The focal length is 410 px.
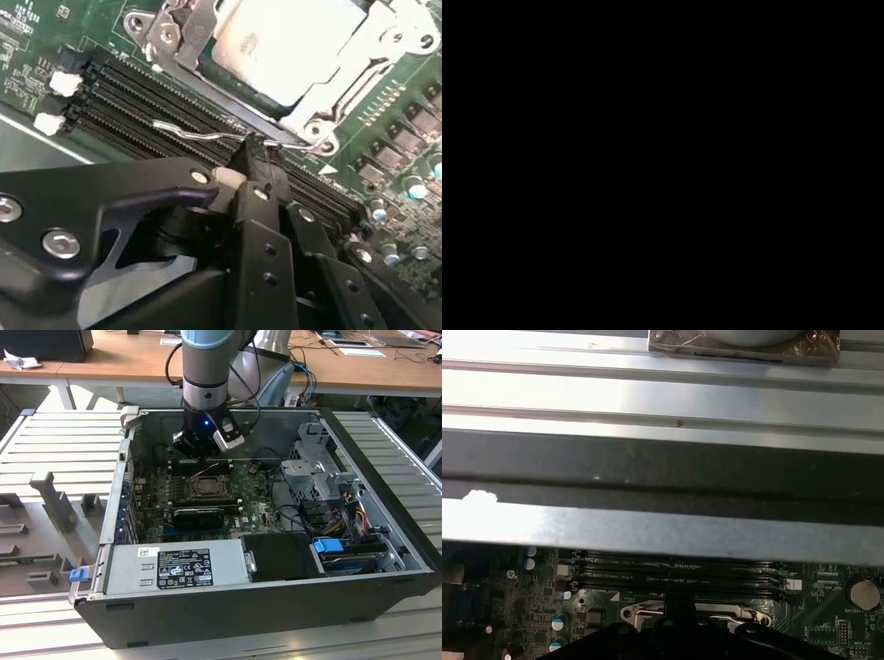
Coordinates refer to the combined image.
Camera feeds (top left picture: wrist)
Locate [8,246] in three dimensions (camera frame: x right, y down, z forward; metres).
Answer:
(-0.033, 0.013, 0.065)

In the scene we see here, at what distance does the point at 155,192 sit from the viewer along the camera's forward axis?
0.315ft

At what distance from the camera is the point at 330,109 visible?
16.7 cm

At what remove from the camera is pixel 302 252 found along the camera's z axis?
103 mm

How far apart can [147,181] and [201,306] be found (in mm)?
35

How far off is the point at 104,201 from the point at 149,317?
1.06 inches

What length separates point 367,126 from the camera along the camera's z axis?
17.5 centimetres

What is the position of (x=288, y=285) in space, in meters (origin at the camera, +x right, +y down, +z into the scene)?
(0.014, 0.024, 0.082)

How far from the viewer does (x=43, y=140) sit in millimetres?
182

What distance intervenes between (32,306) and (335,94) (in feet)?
0.43

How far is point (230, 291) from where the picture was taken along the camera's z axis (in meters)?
0.08

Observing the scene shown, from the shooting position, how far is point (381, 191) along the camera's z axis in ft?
0.63

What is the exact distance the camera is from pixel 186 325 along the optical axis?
0.230 ft

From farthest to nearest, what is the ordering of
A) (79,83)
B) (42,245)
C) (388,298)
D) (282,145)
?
(282,145), (79,83), (388,298), (42,245)

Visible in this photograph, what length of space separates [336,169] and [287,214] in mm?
76

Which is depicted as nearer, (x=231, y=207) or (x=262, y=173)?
(x=231, y=207)

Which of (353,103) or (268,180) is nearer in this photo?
(268,180)
